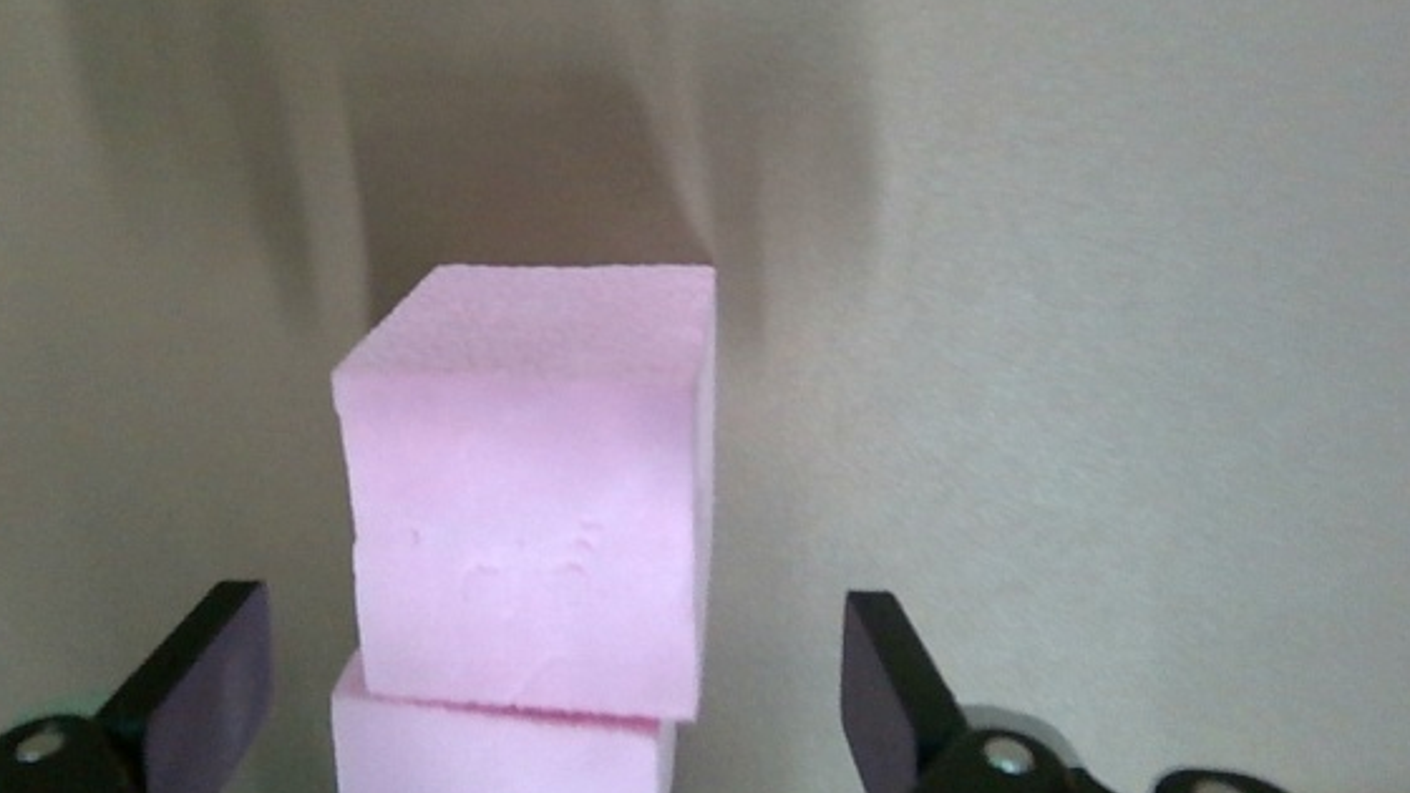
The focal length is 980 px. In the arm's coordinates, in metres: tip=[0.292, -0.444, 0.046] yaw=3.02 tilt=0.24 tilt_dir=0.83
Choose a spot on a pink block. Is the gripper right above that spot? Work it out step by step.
Pink block: at (524, 411)
Going straight down, the gripper lands at: (558, 641)
Offset right in the image ≈ -0.003 m
Offset up in the image ≈ 0.043 m
Image right, in the arm's axes = (cos(yaw), sin(yaw)) = (cos(3.02), sin(3.02)) = (-0.993, 0.121)
Image up, in the arm's axes = (-sin(yaw), cos(yaw)) = (-0.121, -0.993)
Move = offset right · image right + offset up · image up = -0.003 · (-0.993, 0.121) + 0.043 · (-0.121, -0.993) = (-0.002, -0.043) m
Goal = tip + move = (0.292, -0.444) + (-0.002, -0.043) = (0.290, -0.487) m
Length of the move = √((-0.002)² + (-0.043)²) = 0.043 m
Lined up (within 0.02 m)? 0.043 ≥ 0.02, so no
